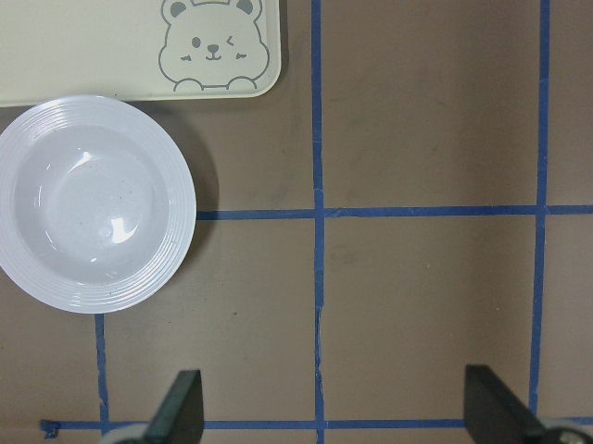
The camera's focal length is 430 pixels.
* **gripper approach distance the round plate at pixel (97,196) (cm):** 31
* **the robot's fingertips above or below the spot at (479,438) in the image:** above
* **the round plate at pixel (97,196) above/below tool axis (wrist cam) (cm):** up: 5
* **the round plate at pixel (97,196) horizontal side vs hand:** left
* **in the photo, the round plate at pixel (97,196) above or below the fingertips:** above
